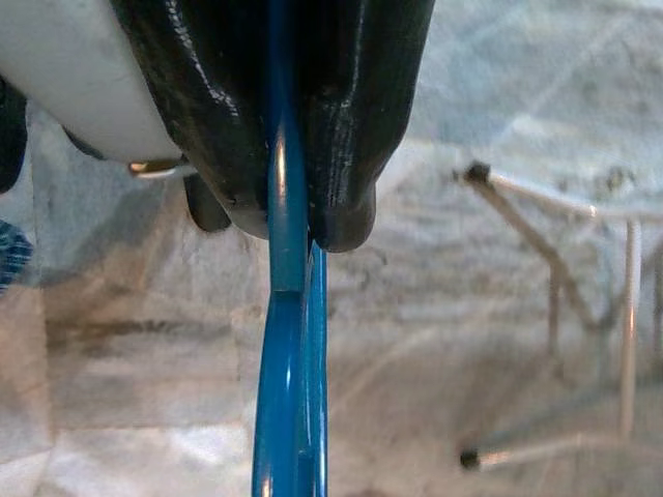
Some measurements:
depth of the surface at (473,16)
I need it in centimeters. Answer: 70.8 centimetres
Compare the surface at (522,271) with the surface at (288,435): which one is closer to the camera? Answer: The surface at (288,435)
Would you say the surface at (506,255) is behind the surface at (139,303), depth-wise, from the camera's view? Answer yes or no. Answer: Yes
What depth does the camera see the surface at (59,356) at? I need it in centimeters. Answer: 61.5 centimetres
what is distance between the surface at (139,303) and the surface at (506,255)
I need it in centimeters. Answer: 60.1 centimetres
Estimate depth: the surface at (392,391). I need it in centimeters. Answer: 69.9 centimetres
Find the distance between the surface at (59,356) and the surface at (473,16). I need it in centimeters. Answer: 84.6 centimetres
